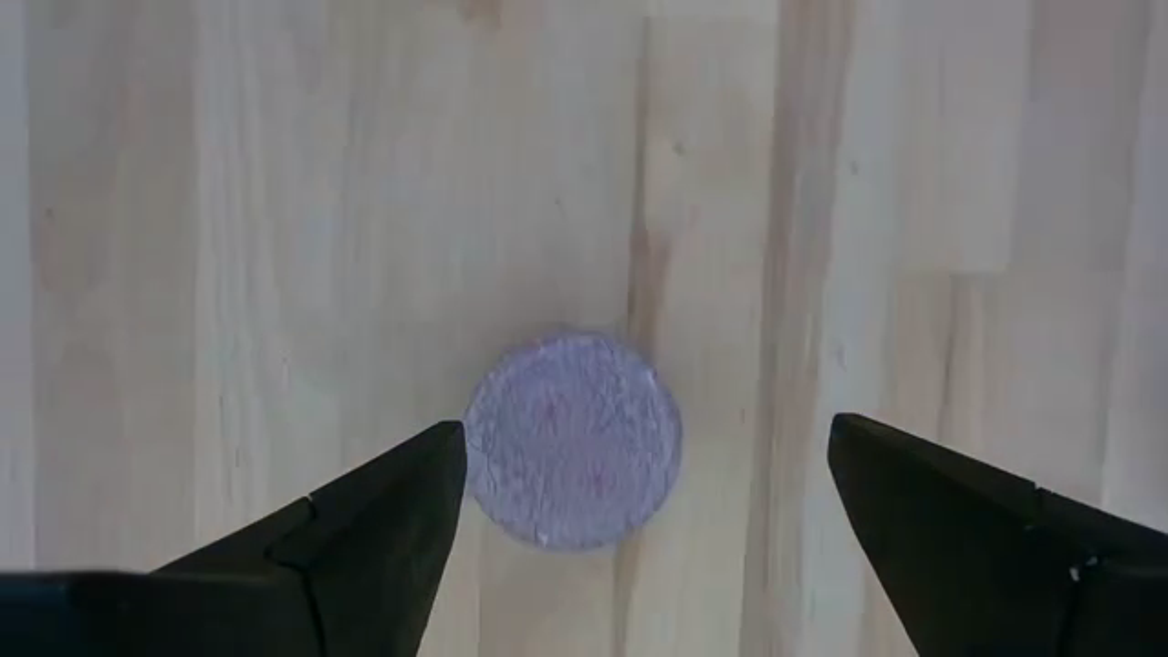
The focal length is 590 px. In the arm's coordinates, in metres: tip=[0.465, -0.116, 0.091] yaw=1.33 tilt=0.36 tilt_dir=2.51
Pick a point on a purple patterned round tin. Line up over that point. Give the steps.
Purple patterned round tin: at (573, 420)
Going straight down, the gripper lands at: (600, 402)
Error right in the image ≈ -0.007 m
Error up in the image ≈ -0.005 m
Image right, in the arm's axes = (cos(yaw), sin(yaw)) = (cos(1.33), sin(1.33)) = (0.238, 0.971)
Image up, in the arm's axes = (-sin(yaw), cos(yaw)) = (-0.971, 0.238)
Move = error right × image right + error up × image up = -0.007 × (0.238, 0.971) + (-0.005) × (-0.971, 0.238) = (0.003, -0.008) m
Goal = tip + move = (0.465, -0.116) + (0.003, -0.008) = (0.468, -0.124) m
Distance to move = √(0.003² + (-0.008)²) = 0.009 m
Lined up already (within 0.02 m)? 0.009 < 0.02, so yes
